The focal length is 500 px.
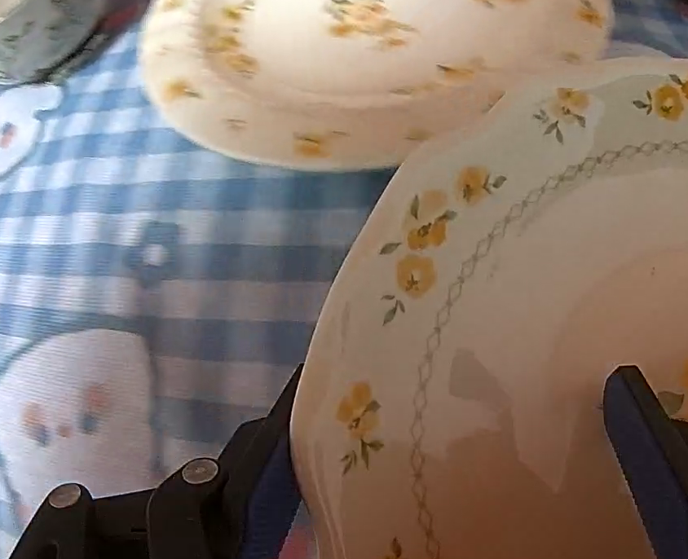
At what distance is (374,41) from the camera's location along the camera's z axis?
0.20 metres

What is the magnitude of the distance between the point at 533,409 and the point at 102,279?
170 millimetres

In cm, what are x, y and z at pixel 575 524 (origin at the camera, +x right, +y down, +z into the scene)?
(5.2, 6.1, 10.2)

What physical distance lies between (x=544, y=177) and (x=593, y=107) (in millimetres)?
25

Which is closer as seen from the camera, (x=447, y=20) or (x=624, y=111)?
(x=624, y=111)

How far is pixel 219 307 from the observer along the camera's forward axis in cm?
17.9

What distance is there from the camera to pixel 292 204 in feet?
0.62

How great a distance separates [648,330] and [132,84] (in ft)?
0.83

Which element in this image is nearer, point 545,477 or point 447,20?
point 545,477

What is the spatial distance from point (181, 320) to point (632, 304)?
0.15m

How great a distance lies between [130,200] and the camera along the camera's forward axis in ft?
0.67

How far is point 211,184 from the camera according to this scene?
0.20 meters

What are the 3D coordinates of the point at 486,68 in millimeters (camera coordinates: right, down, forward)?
(50, -79, 169)

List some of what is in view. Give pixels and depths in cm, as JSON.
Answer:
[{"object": "checked tablecloth", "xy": [55, 242], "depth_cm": 20.5}]

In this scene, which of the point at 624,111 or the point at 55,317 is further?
the point at 55,317

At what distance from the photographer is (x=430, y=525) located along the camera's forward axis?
100mm

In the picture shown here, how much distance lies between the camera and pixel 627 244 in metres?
0.12

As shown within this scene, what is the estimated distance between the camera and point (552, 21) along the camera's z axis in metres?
0.16
